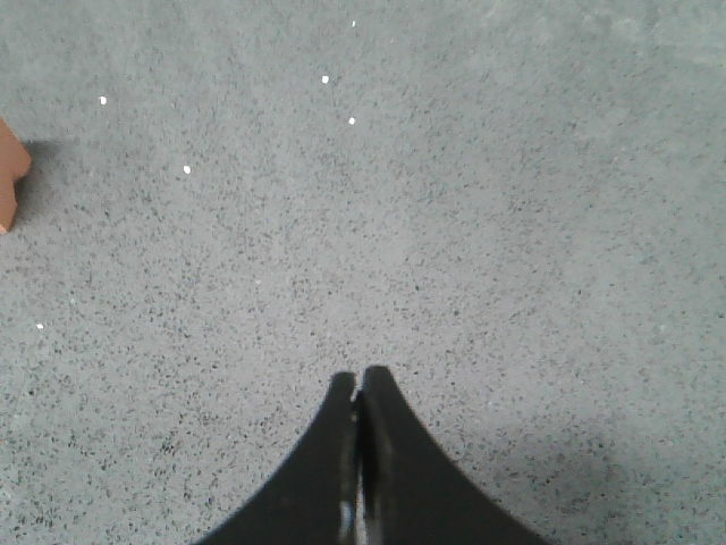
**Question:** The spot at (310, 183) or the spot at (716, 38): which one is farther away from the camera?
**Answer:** The spot at (716, 38).

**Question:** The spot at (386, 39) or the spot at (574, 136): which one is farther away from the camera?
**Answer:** The spot at (386, 39).

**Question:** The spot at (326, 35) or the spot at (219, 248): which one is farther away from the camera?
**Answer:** The spot at (326, 35).

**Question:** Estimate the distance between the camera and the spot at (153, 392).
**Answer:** 11.8 inches.

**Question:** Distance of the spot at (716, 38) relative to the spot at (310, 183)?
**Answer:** 13.9 inches.

